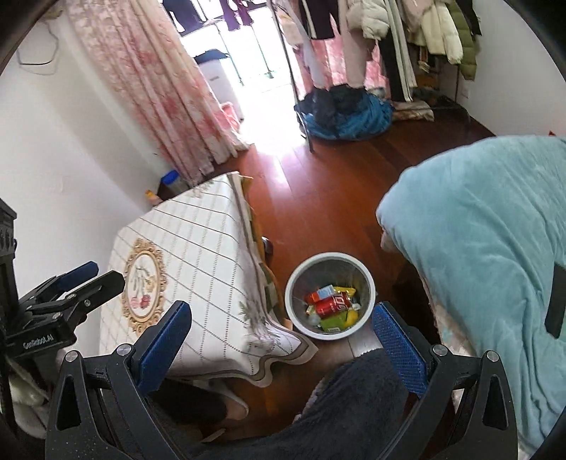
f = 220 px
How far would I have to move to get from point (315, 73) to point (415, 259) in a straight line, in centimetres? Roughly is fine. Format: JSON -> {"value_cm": 124}
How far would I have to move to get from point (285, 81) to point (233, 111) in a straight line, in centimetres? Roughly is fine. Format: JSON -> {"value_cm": 113}
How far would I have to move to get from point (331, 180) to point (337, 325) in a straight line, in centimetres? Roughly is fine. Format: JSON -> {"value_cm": 79}
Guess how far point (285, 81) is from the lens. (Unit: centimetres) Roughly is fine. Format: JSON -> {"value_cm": 228}
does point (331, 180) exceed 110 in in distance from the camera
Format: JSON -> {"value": false}
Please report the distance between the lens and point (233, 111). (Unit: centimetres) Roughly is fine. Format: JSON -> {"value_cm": 173}
